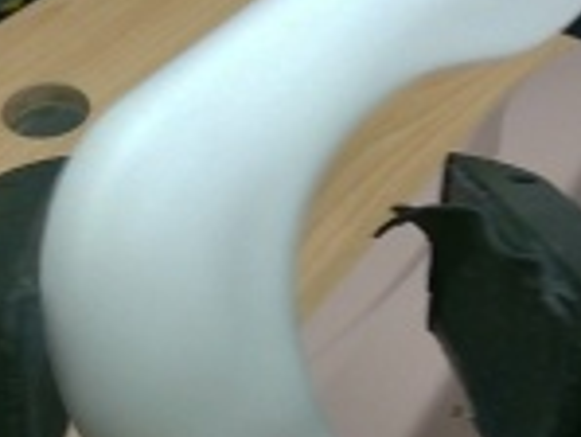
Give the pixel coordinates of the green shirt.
Can't see any green shirt.
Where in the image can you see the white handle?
(235, 286)
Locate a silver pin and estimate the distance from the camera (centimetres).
Not in this picture.
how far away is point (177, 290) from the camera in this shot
About 8.4 centimeters.
